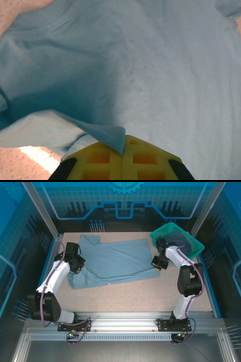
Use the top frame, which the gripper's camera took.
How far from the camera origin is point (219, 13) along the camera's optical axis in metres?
0.29

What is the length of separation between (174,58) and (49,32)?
0.21m

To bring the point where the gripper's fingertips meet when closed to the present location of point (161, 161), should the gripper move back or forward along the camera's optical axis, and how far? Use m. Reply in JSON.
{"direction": "back", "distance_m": 0.031}

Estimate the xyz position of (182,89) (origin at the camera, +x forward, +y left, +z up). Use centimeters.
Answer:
(28.7, -12.2, 0.1)

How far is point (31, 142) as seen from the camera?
8.00 inches

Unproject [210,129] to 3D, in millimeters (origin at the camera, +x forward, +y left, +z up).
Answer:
(334, -206, -91)

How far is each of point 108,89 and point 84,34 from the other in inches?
3.51

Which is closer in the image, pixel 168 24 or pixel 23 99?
pixel 23 99

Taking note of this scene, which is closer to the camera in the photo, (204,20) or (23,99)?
(23,99)

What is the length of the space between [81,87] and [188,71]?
0.668 feet

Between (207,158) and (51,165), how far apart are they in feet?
1.12

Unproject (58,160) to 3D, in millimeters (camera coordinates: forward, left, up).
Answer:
(224, 96, -109)

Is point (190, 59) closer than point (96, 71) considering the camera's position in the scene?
No

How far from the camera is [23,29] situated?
18.3 cm

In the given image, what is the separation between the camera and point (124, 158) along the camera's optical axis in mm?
63

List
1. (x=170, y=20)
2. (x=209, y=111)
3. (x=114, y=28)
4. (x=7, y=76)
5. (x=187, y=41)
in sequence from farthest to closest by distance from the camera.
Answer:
(x=209, y=111), (x=187, y=41), (x=170, y=20), (x=114, y=28), (x=7, y=76)

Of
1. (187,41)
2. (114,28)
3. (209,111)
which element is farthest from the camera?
(209,111)

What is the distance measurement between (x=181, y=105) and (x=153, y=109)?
0.07m

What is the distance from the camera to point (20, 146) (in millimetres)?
202

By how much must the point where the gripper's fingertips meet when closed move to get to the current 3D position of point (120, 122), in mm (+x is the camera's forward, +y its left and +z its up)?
(158, 2, -22)

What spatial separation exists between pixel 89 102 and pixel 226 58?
0.31m

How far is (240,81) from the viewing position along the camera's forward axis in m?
0.34

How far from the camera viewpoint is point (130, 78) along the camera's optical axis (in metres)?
0.24

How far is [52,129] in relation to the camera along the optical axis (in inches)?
7.91

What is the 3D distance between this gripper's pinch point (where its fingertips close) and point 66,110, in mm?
148

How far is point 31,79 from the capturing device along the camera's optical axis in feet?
0.64

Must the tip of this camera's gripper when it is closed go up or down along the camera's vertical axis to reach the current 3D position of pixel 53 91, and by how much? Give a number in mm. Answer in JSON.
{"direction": "up", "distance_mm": 32}
